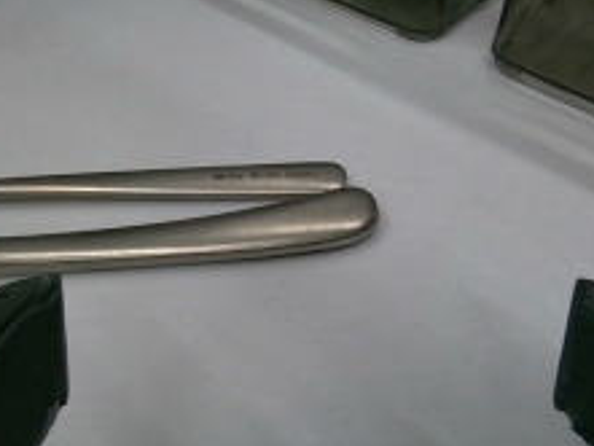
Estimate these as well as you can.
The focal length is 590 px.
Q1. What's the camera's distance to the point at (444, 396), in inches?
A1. Estimated at 5.0 in.

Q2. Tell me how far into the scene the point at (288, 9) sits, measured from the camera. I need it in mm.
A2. Looks like 235 mm.

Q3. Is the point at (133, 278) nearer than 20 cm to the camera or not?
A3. Yes.

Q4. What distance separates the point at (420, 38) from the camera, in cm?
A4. The camera is 21.7 cm from the point at (420, 38).

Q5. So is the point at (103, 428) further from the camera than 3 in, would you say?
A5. Yes.

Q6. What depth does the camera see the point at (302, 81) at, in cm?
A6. 20.4 cm.

